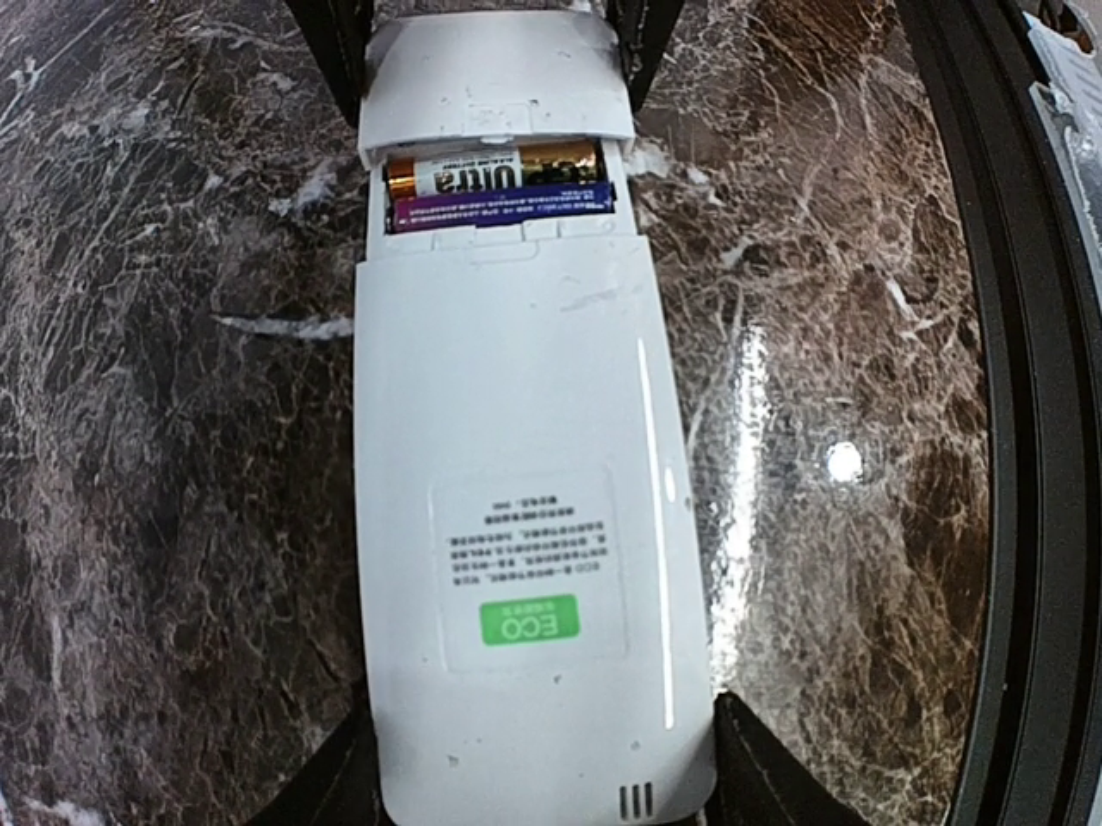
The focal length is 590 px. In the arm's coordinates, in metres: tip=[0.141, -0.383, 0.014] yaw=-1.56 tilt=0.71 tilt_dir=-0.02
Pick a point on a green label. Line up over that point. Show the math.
Green label: at (548, 618)
Where the gripper would land: (550, 728)
Error right in the image ~ -0.001 m
Error up in the image ~ 0.021 m
Image right, in the arm's axes = (cos(yaw), sin(yaw)) = (cos(-1.56), sin(-1.56)) = (0.011, -1.000)
Image up, in the arm's axes = (-sin(yaw), cos(yaw)) = (1.000, 0.011)
Move = error right * image right + error up * image up = -0.001 * (0.011, -1.000) + 0.021 * (1.000, 0.011) = (0.021, 0.001) m
Goal = tip + move = (0.141, -0.383) + (0.021, 0.001) = (0.162, -0.382) m
Length of the move = sqrt(0.021**2 + 0.001**2) = 0.021 m
Lined up already (within 0.02 m)? 0.021 >= 0.02, so no
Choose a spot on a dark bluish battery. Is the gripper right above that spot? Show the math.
Dark bluish battery: at (500, 207)
Where the gripper would land: (550, 728)
Error right in the image ~ -0.009 m
Error up in the image ~ 0.094 m
Image right, in the arm's axes = (cos(yaw), sin(yaw)) = (cos(-1.56), sin(-1.56)) = (0.011, -1.000)
Image up, in the arm's axes = (-sin(yaw), cos(yaw)) = (1.000, 0.011)
Move = error right * image right + error up * image up = -0.009 * (0.011, -1.000) + 0.094 * (1.000, 0.011) = (0.094, 0.010) m
Goal = tip + move = (0.141, -0.383) + (0.094, 0.010) = (0.235, -0.373) m
Length of the move = sqrt(0.094**2 + 0.010**2) = 0.095 m
Lined up (within 0.02 m)? 0.095 >= 0.02, so no
